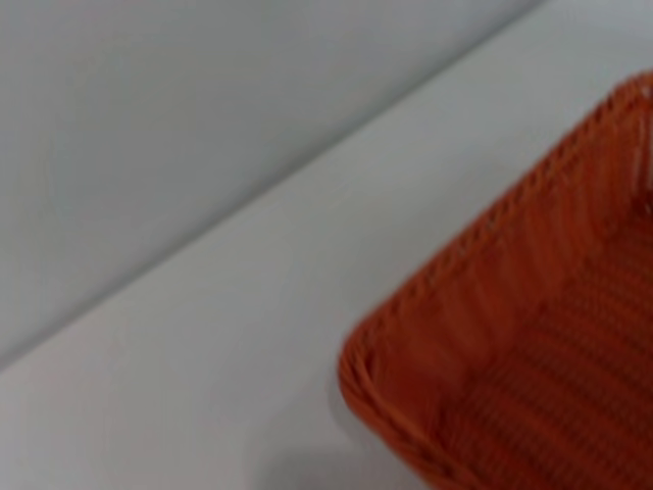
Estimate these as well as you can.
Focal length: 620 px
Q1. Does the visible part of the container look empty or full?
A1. The part of it that can be seen looks empty.

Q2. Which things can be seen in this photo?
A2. A reddish-orange woven basket on a pale surface

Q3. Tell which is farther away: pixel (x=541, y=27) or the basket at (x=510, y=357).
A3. In terms of distance to the camera, between pixel (x=541, y=27) and the basket at (x=510, y=357) the larger belongs to pixel (x=541, y=27).

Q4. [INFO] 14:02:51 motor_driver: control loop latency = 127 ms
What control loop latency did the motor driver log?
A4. The motor driver logged a control loop latency of 127 ms.

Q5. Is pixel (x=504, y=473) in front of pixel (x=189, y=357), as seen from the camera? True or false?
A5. true

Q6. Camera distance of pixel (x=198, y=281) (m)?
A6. Pixel (x=198, y=281) sits 0.454m from the camera.

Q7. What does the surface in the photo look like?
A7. It is a plain, smooth, pale grey or white surface.

